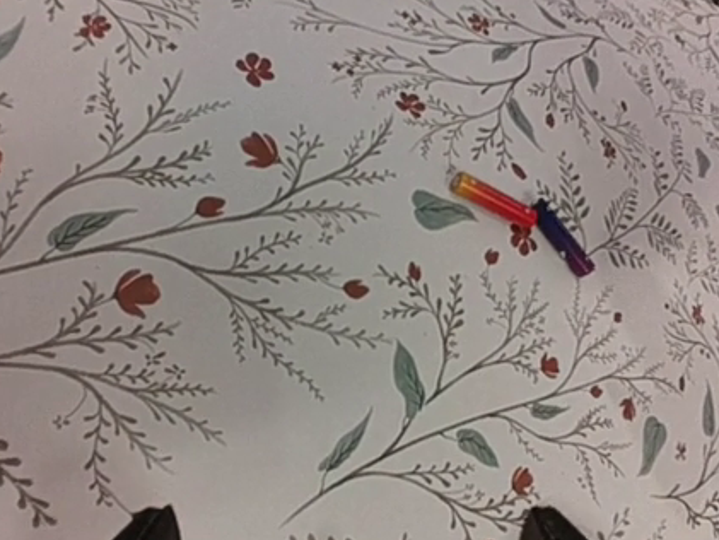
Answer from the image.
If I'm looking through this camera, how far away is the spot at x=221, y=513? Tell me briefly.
Looks like 17.1 centimetres.

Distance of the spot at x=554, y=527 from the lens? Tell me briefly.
Roughly 8.5 centimetres from the viewpoint.

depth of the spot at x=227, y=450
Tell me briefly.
It's roughly 17.9 centimetres from the lens.

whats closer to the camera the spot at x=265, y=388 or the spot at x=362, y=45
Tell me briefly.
Looks like the spot at x=265, y=388.

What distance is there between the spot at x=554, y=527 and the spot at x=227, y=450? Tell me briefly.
Just about 12.1 centimetres.

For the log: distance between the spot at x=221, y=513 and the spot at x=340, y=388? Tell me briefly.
Roughly 6.0 centimetres in a straight line.

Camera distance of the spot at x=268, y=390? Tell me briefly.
The camera is 19.2 centimetres from the spot at x=268, y=390.

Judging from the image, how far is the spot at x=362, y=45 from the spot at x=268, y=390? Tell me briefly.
Somewhere around 16.5 centimetres.

